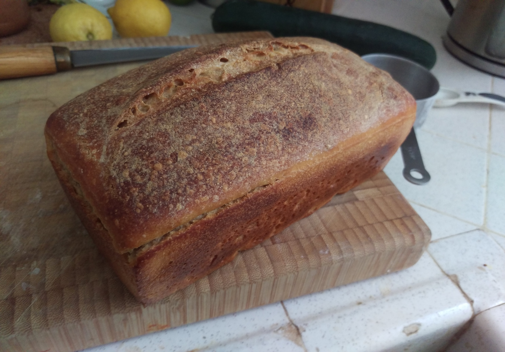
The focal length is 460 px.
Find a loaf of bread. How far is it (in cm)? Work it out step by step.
Location: (219, 151)
Edge pixels: (70, 201), (404, 91)
Size in pixels = sqrt((404 - 70)^2 + (201 - 91)^2) = 352 px
Real size ≈ 21.5 cm
Distance = focal length * real size / size in pixels = 460 * 21.5 / 352 = 28.1 cm
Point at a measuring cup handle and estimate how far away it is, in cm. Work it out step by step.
Location: (413, 160)
Edge pixels: (410, 129), (419, 184)
Size in pixels = sqrt((419 - 410)^2 + (184 - 129)^2) = 56 px
Real size ≈ 4.8 cm
Distance = focal length * real size / size in pixels = 460 * 4.8 / 56 = 39.4 cm
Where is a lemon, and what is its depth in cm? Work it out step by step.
Location: (79, 23)
Edge pixels: (49, 22), (111, 26)
Size in pixels = sqrt((111 - 49)^2 + (26 - 22)^2) = 62 px
Real size ≈ 5.9 cm
Distance = focal length * real size / size in pixels = 460 * 5.9 / 62 = 43.8 cm
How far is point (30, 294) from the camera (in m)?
0.270
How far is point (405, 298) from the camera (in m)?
0.308
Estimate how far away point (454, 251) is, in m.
0.337
